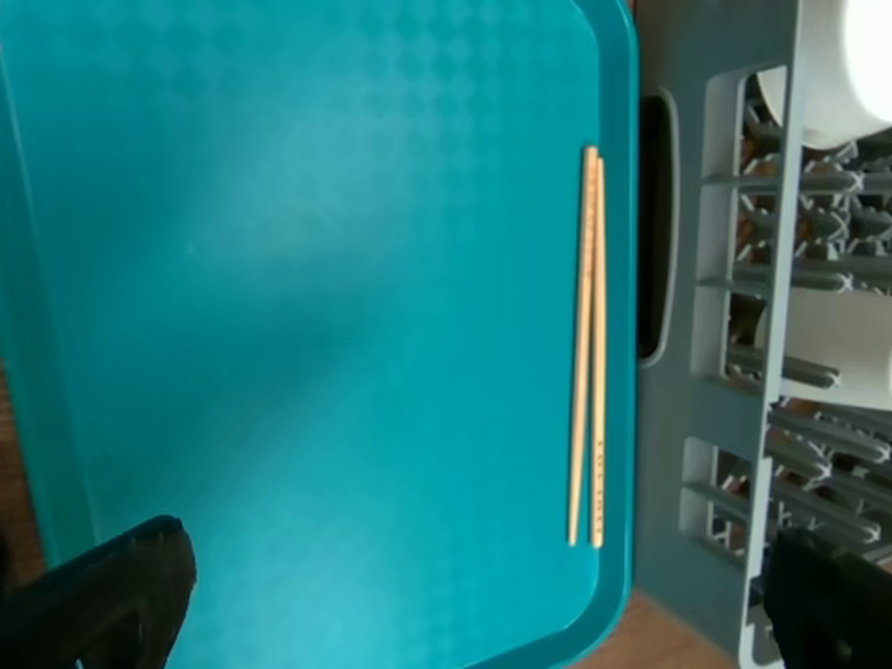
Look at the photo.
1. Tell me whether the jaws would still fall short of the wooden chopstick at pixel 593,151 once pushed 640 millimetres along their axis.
No
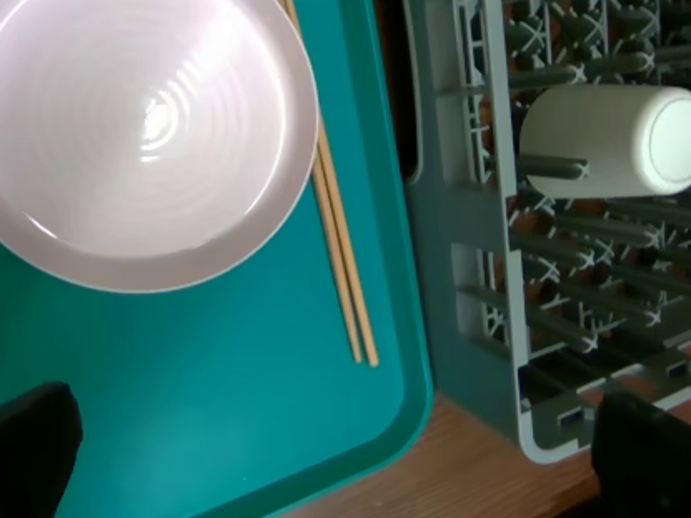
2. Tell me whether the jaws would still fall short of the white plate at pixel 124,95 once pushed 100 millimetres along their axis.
Yes
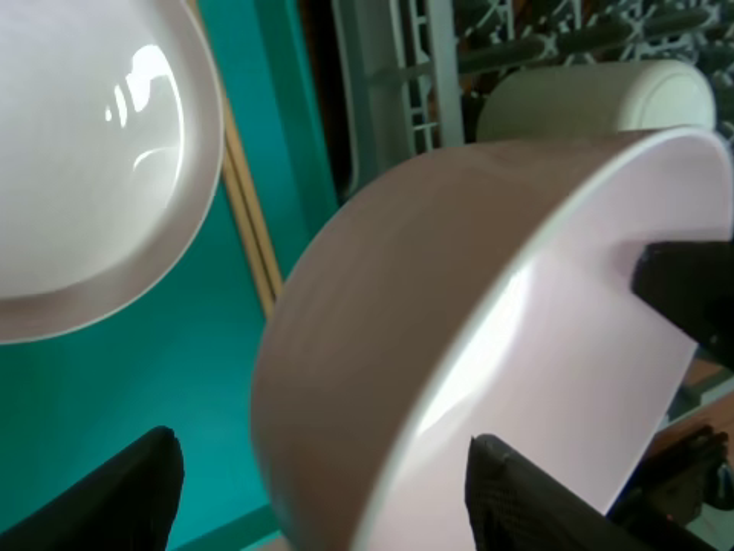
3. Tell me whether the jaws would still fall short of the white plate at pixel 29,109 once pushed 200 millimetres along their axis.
No
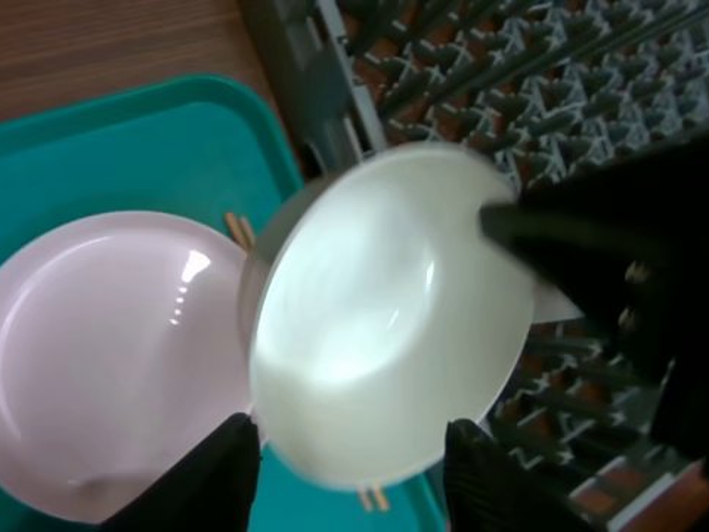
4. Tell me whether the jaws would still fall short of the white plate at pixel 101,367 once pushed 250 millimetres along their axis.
No
